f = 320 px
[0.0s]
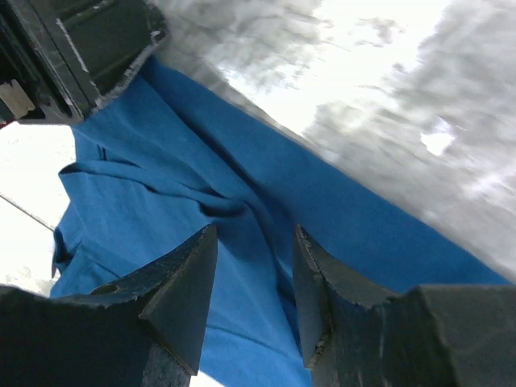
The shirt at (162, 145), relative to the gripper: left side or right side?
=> left
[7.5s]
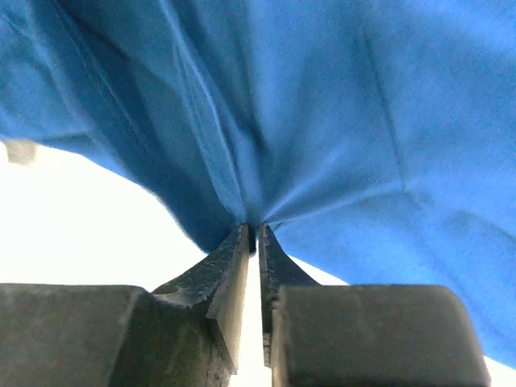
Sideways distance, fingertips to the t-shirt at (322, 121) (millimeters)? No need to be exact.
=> 34 mm right
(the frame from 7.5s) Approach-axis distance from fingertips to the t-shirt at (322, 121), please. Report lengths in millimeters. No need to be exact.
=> 47 mm
